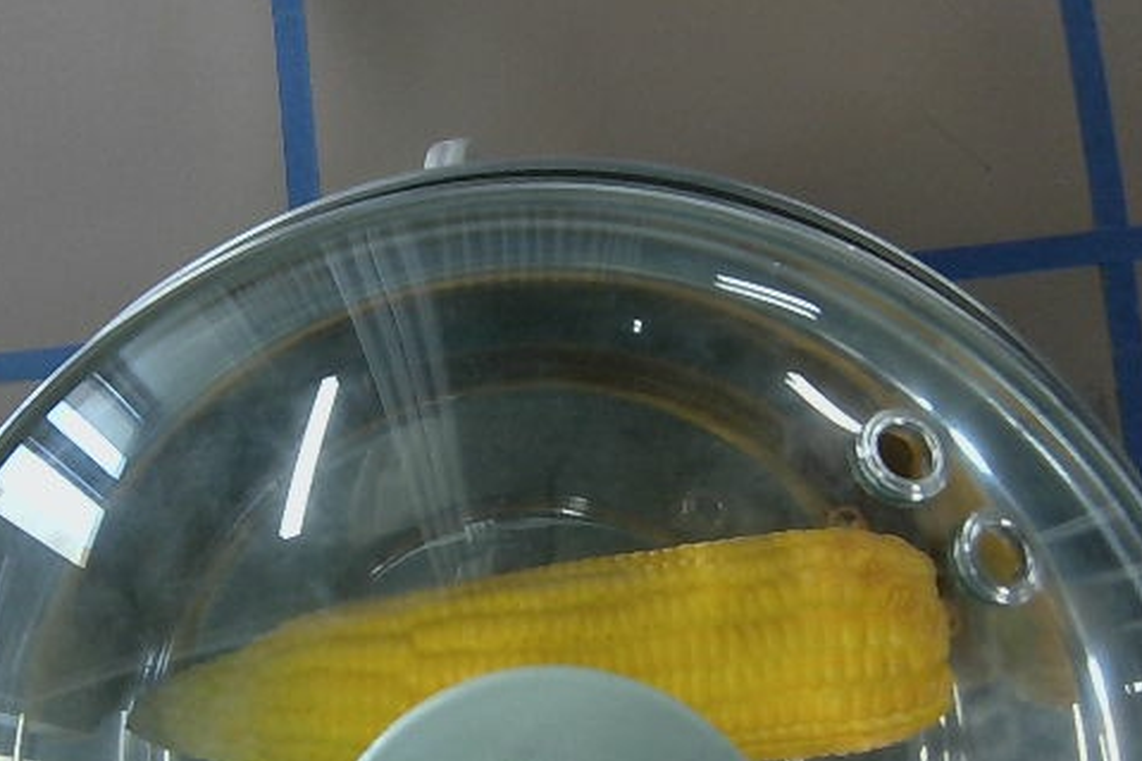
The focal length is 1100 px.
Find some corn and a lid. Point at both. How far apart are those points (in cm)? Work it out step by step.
Corn: pixel (804, 640), depth ≈ 21.8 cm
Lid: pixel (449, 378), depth ≈ 23.7 cm
Difference across the image ≈ 8.9 cm
Depth difference = 23.7 - 21.8 = 1.9 cm
Total distance = sqrt(difference across the image^2 + depth difference^2) = sqrt(8.9^2 + 1.9^2) = 9.1 cm
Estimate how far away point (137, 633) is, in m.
0.227
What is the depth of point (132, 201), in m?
0.338
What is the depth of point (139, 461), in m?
0.218
